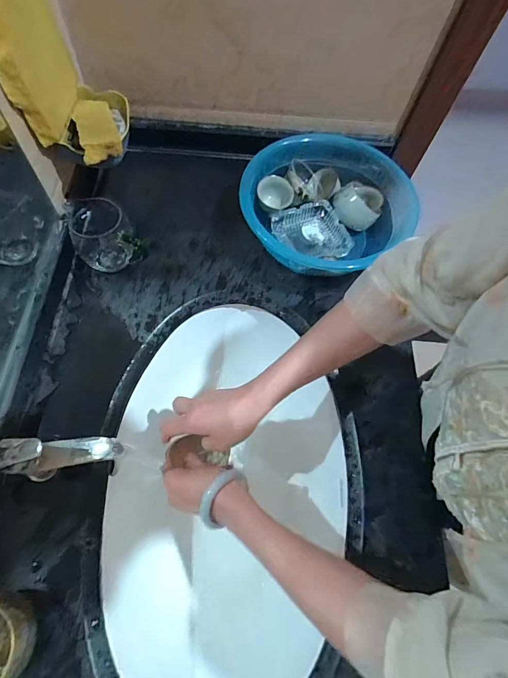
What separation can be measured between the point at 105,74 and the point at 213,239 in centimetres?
31.2

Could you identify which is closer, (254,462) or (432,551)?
(432,551)

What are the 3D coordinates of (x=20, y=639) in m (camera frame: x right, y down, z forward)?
(-0.231, 0.295, 0.375)

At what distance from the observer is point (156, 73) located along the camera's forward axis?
576 millimetres

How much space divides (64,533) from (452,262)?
0.512m

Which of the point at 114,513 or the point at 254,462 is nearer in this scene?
the point at 114,513

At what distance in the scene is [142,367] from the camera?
52.6 cm

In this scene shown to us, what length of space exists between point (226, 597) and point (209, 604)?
2.6 cm

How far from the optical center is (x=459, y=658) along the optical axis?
274 mm

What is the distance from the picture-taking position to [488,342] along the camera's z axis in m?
0.322

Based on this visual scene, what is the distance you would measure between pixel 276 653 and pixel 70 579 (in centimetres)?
28.4

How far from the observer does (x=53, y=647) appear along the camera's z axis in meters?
0.404

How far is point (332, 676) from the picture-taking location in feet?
1.387

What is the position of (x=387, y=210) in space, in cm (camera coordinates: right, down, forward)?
(21.4, -21.1, 61.9)

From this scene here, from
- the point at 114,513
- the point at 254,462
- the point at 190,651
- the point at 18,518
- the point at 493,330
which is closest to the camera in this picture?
the point at 493,330

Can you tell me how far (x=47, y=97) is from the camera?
44.1 cm

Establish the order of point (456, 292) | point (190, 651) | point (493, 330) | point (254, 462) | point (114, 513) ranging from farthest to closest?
point (254, 462) > point (114, 513) > point (190, 651) > point (456, 292) > point (493, 330)

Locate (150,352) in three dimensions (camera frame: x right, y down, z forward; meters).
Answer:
(-0.150, 0.018, 0.537)

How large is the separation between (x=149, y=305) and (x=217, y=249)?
0.151 m

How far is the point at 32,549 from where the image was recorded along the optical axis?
432mm

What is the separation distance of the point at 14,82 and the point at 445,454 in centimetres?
59.6

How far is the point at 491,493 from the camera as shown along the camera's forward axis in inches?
11.28

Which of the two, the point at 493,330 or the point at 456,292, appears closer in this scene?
the point at 493,330
